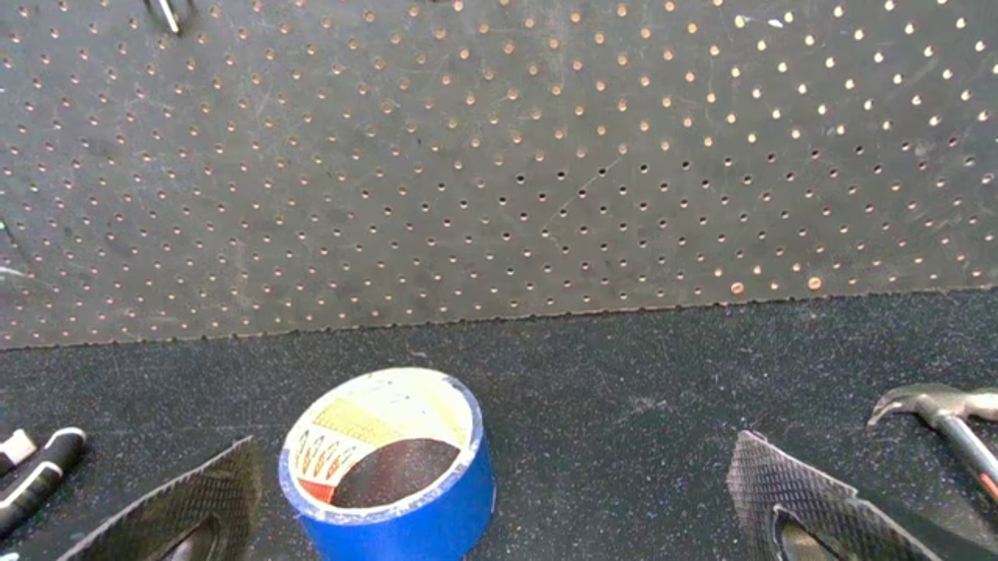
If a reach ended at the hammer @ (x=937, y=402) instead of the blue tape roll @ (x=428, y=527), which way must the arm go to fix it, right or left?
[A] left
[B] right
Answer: A
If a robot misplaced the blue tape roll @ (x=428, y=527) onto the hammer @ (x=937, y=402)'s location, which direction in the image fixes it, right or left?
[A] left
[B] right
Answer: A
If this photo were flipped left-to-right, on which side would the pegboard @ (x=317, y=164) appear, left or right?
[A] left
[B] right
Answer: B
